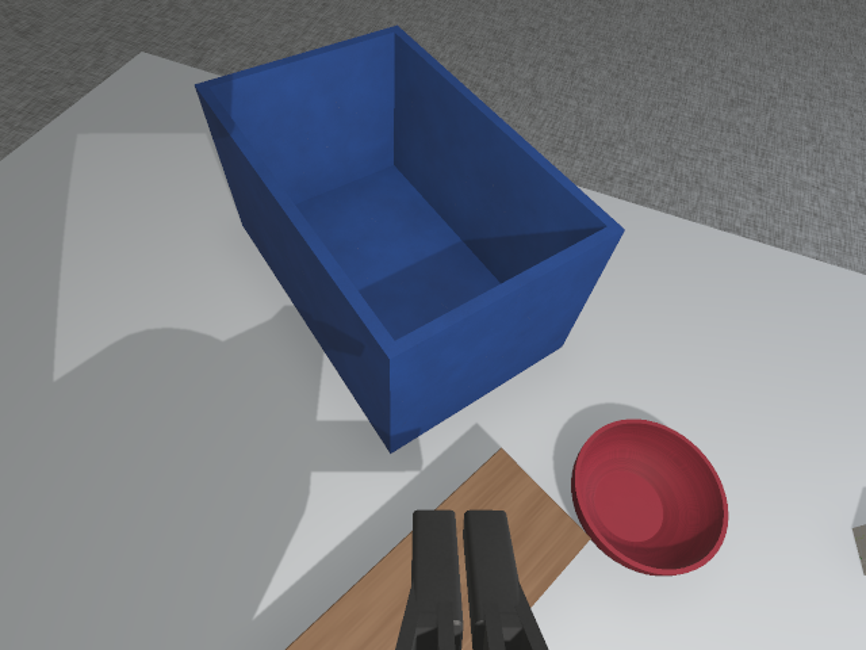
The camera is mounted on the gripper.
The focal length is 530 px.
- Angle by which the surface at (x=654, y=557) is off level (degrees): 45
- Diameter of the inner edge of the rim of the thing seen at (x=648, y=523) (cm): 9.6
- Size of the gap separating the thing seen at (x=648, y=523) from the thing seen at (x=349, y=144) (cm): 7.8
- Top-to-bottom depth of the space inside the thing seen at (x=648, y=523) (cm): 3.9
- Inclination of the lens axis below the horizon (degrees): 57
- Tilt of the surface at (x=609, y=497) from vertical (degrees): 90
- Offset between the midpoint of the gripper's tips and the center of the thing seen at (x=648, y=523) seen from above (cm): 16.8
